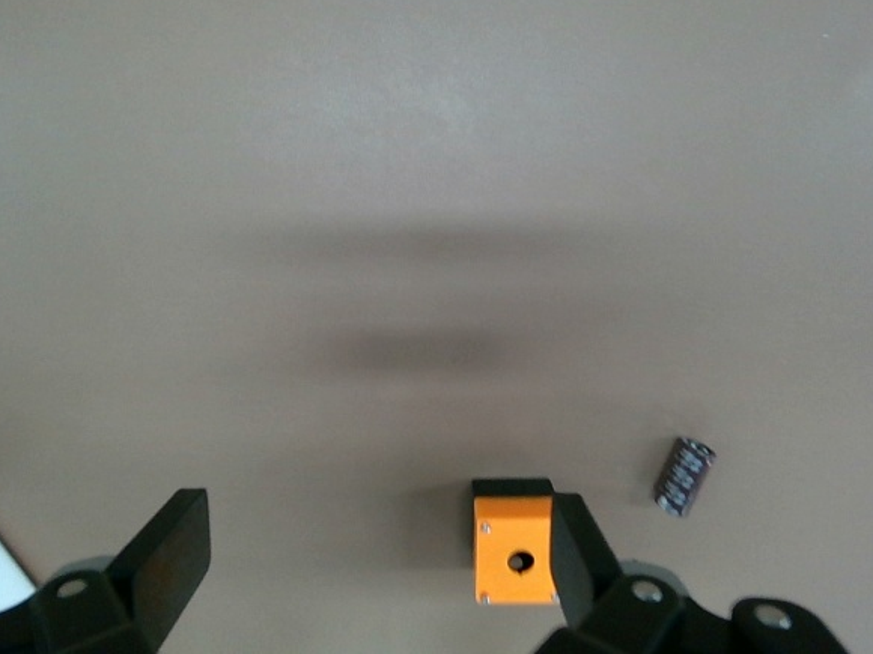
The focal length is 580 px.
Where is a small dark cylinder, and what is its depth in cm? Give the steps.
Location: (682, 474)
Edges: (665, 510), (698, 443)
Apparent size = √((698 - 665)² + (510 - 443)²) = 75 px
Physical size ≈ 6.7 cm
Distance = focal length × physical size / apparent size = 580 × 6.7 / 75 = 51.8 cm
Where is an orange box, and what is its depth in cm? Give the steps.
Location: (515, 549)
Edges: (514, 495), (514, 605)
Apparent size = 605 - 495 = 110 px
Physical size ≈ 8.8 cm
Distance = focal length × physical size / apparent size = 580 × 8.8 / 110 = 46.4 cm
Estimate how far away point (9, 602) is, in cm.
52.4
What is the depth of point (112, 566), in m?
0.113
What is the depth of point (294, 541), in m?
0.536
